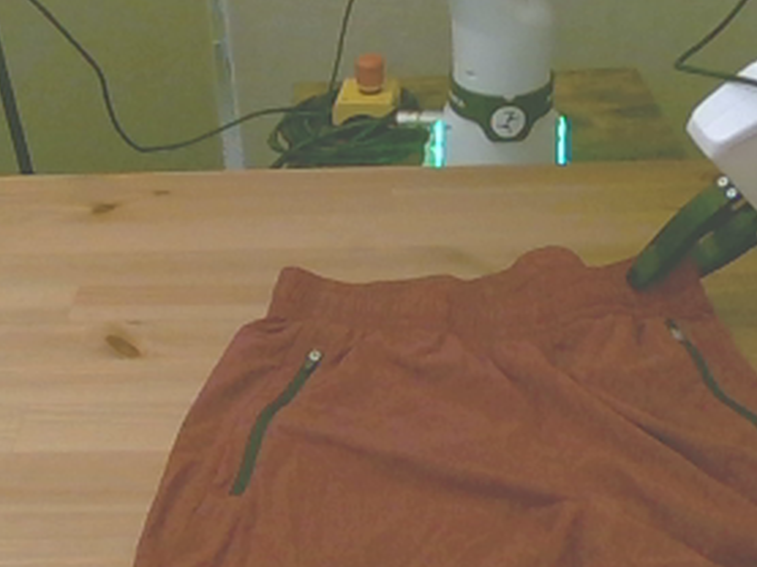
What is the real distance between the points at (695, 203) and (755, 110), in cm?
9.6
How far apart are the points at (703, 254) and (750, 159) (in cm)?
10.6
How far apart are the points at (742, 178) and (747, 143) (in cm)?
3.3
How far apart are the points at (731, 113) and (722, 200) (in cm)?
7.5
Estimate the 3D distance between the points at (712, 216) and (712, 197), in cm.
1.3
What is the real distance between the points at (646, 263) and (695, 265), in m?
0.042
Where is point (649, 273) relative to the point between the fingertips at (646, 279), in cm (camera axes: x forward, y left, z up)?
-2.4, 0.5, 0.5
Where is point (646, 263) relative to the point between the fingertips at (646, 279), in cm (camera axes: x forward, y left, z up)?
-2.1, 0.6, 1.2
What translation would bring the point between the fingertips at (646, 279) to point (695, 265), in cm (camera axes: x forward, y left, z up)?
-0.6, -3.4, 1.0
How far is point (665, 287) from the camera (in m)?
0.781
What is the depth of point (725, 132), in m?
0.666
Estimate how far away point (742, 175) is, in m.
0.696
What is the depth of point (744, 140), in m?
0.670
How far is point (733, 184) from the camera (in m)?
0.718
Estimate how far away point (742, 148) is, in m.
0.676
